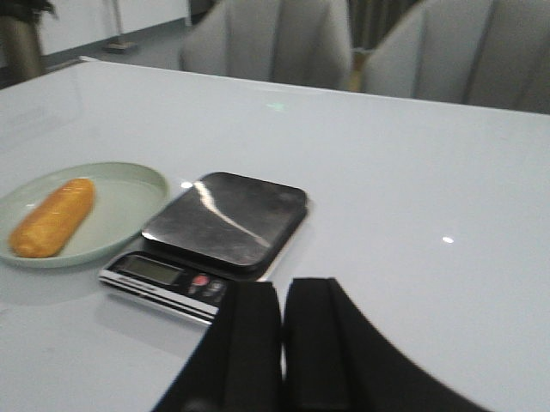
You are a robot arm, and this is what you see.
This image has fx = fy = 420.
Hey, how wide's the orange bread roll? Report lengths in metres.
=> 0.045 m.
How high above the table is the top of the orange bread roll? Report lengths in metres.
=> 0.044 m.
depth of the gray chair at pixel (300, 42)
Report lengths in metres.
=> 1.152 m.
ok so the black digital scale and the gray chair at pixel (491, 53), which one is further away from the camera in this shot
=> The gray chair.
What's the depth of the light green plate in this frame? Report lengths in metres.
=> 0.537 m.
